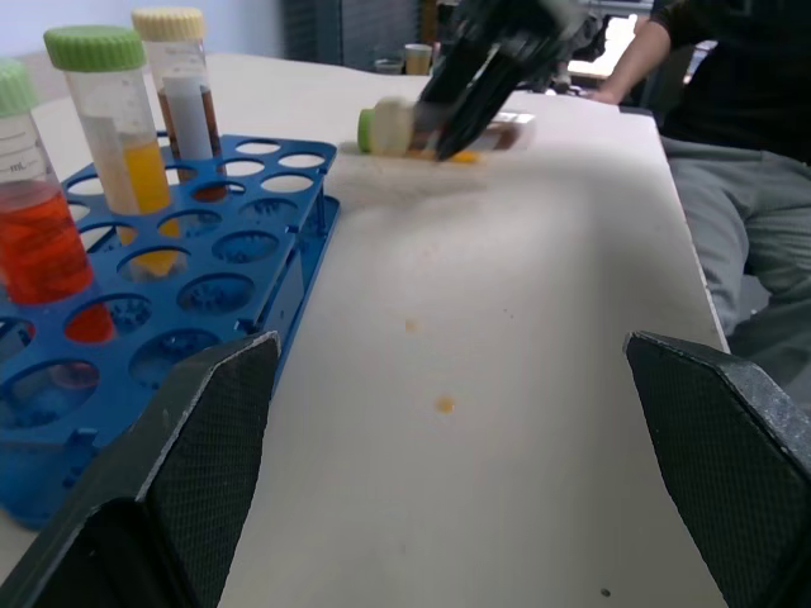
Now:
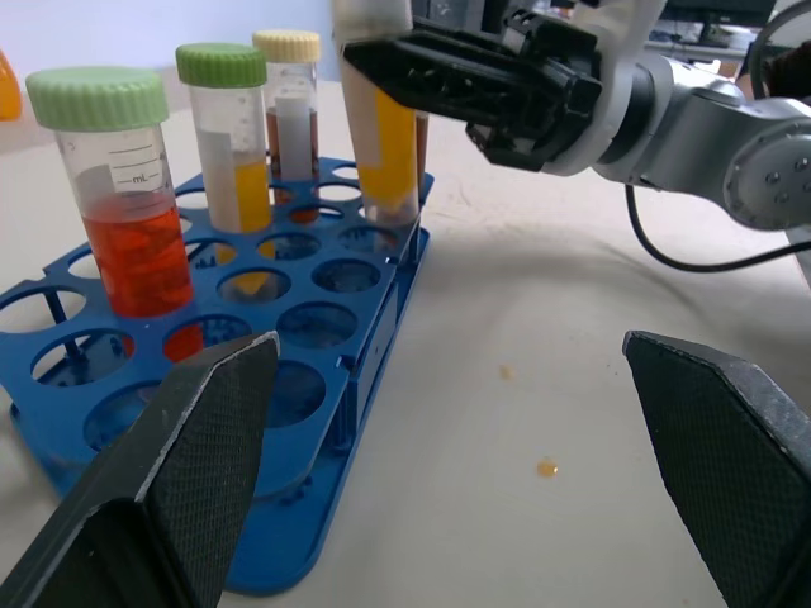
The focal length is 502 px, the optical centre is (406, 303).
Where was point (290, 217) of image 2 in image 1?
[193, 195]
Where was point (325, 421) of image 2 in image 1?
hidden
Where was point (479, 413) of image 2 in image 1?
[384, 362]
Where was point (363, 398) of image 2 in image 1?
hidden
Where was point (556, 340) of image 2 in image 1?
[458, 290]
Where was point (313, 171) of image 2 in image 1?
[214, 149]
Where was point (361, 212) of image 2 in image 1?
[263, 185]
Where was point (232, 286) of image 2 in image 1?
[133, 266]
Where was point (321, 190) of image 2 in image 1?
[226, 167]
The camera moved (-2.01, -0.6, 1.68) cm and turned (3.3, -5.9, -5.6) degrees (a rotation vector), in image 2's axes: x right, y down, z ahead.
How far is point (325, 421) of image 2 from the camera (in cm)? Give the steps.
In image 1: hidden, so can't triangulate
Estimated depth ≈ 13.8 cm
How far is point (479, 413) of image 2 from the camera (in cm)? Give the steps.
In image 1: (384, 362)
Lens distortion: small
Without the rotation = (384, 362) rotated by (-3.3, 5.9, 5.6) degrees = (429, 392)
Disparity in x = 429 - 479 = -50 px
Pixels from centre = 429 - 406 = 23 px
Depth = (focal length × move right - pixels from centre × move ahead) / disparity = (502 × (-2.01) - 23 × 1.68) / (-50) = (-1009.02 - 38.64) / (-50) = -1047.66 / (-50) = 21.0 cm
